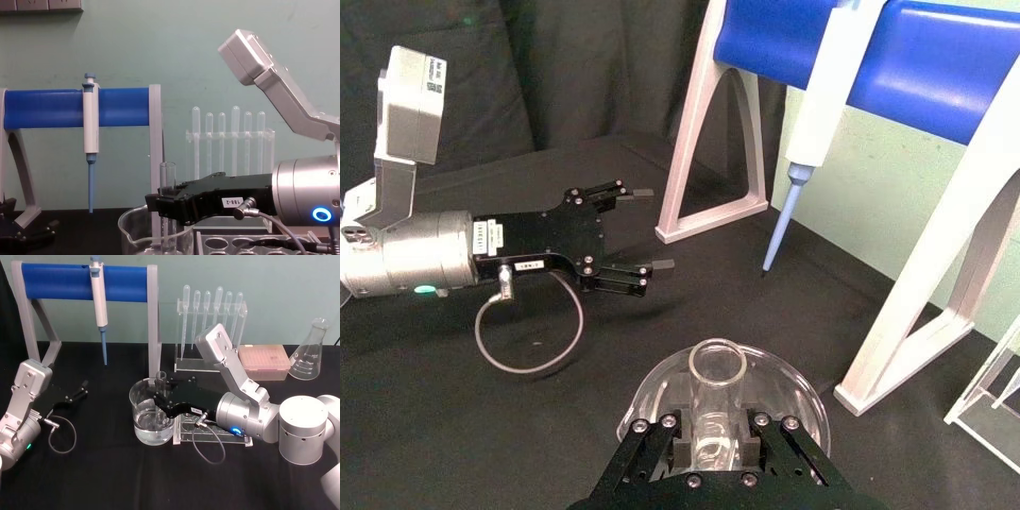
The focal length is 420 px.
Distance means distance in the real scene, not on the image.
* **distance from point (x=431, y=82) to point (x=802, y=29):** 26.8 centimetres.
* **closer to camera (point (x=657, y=234) vs point (x=431, y=82)):** Point (x=431, y=82).
* **range to point (x=802, y=29):** 32.6 centimetres.
